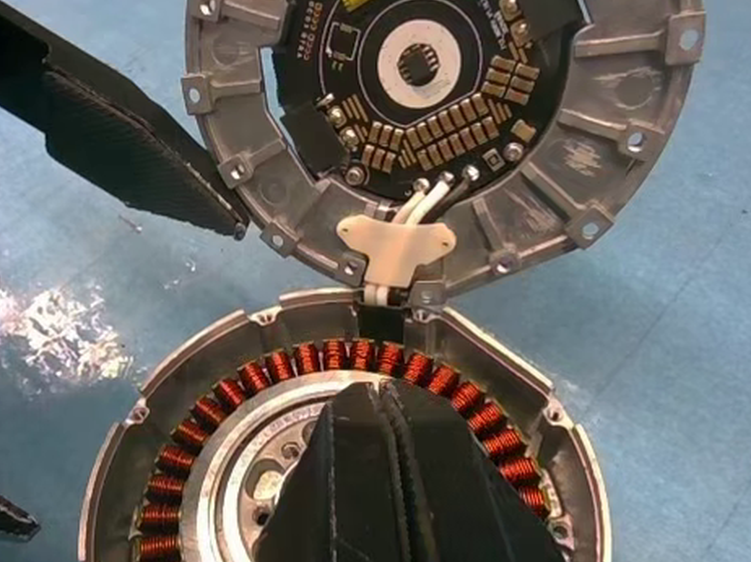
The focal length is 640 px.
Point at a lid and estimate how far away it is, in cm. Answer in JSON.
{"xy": [481, 95], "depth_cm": 12.4}
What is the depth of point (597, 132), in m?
0.12
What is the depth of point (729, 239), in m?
0.17
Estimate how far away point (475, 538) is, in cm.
6.4
